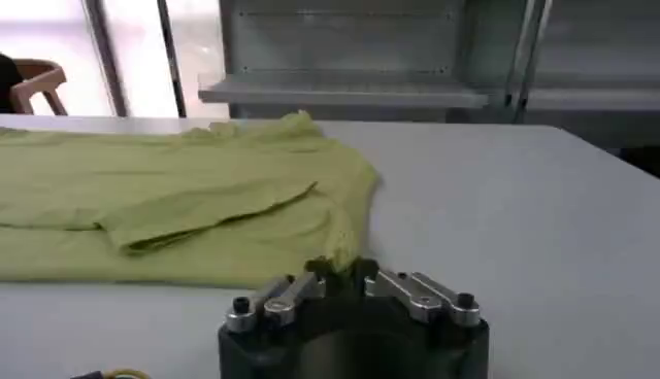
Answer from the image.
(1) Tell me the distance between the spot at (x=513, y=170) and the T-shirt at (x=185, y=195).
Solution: 34.7 centimetres
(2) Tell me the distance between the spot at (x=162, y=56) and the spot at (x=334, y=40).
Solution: 87.9 centimetres
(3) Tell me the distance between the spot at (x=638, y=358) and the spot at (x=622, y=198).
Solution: 21.7 centimetres
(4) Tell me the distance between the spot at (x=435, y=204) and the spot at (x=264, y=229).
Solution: 15.6 centimetres
